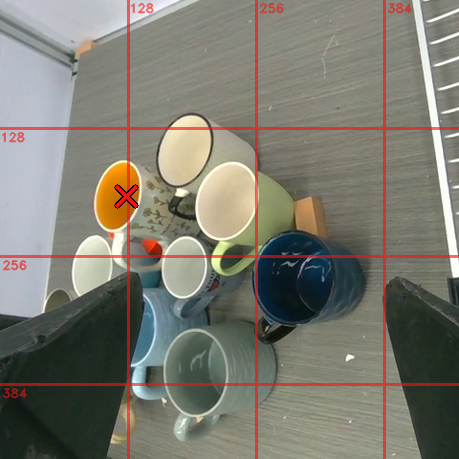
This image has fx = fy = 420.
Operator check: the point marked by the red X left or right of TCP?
left

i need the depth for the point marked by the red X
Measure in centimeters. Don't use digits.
fifty-one centimetres

